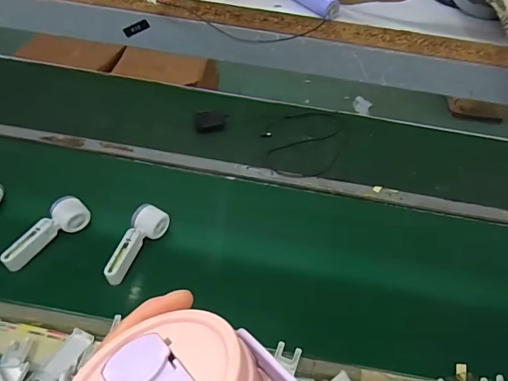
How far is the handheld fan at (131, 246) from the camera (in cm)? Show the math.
Opposite edges: (163, 210), (104, 276)
Actual span ≈ 17.0 cm
Span in pixels = √((163 − 104)² + (276 − 210)²) = 89 px
Focal length ≈ 400 px
Distance from the camera = focal length × actual span ÷ span in pixels = 400 × 17.0 ÷ 89 = 76.4 cm
